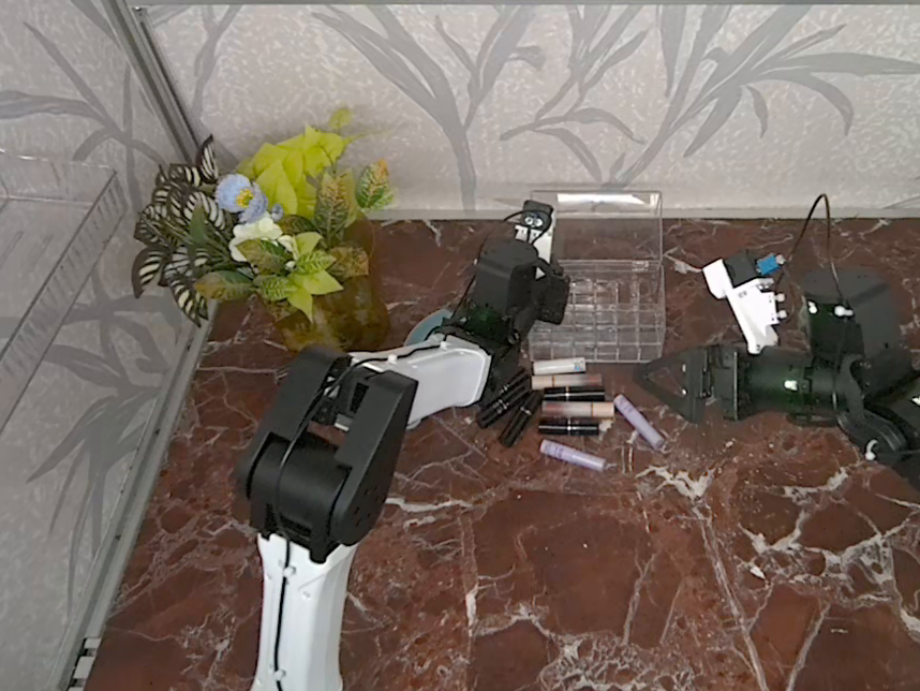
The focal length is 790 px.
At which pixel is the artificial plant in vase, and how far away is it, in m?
(281, 233), 0.892 m
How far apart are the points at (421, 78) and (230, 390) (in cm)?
48.9
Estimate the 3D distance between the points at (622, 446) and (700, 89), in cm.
50.8
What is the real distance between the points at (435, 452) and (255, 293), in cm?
28.7
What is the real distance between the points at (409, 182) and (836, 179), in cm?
66.7
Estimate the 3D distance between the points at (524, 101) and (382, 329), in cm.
37.7
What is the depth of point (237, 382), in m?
1.054
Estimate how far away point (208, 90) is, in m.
1.097
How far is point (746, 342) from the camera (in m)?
0.682
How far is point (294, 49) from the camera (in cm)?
105.0
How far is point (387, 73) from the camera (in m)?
1.083
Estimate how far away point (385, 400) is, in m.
0.568
